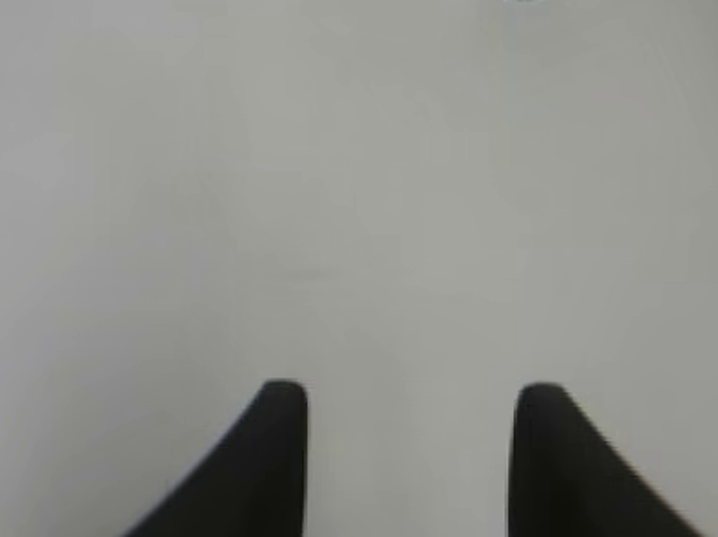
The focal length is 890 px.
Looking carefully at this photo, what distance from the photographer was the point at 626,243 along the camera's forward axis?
402mm

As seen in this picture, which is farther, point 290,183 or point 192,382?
point 290,183

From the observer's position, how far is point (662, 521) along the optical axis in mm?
86

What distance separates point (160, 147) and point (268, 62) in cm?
7.7

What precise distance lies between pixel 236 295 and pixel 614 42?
0.254 meters

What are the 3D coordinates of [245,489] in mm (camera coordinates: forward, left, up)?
(91, 11, -22)

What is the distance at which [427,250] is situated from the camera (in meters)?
0.399

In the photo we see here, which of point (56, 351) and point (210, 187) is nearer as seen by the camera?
point (56, 351)

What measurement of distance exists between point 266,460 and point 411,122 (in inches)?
14.21

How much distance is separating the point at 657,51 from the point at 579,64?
0.150 ft

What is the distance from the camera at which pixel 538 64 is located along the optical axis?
467 millimetres

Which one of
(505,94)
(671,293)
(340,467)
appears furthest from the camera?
(505,94)

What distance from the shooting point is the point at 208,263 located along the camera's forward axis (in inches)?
15.55

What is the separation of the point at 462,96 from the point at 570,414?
1.190ft

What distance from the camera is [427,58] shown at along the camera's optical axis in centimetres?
46.9

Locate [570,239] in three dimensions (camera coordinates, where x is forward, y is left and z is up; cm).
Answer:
(40.3, -9.7, 1.3)

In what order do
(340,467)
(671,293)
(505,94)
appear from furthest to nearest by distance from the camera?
(505,94) > (671,293) > (340,467)

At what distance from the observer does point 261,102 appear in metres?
0.450

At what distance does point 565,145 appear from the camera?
43.6 cm

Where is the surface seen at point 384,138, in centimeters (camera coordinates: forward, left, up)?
(43.7, -1.2, 6.5)

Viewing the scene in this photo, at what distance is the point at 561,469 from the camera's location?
0.095 m

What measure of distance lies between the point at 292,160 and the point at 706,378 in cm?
21.0

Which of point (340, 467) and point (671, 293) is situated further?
point (671, 293)
